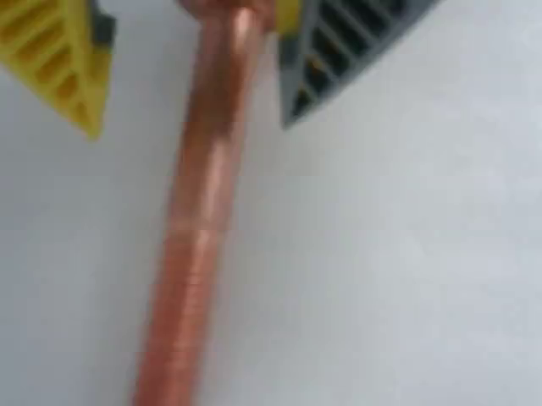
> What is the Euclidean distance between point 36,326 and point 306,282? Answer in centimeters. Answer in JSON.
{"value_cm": 10.8}
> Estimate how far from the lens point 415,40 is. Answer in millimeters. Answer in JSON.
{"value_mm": 152}
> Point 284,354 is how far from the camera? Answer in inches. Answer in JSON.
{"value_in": 6.2}
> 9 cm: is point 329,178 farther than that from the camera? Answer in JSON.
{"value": true}
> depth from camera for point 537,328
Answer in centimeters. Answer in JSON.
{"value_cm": 16.2}
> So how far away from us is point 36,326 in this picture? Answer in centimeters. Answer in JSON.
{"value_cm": 15.1}
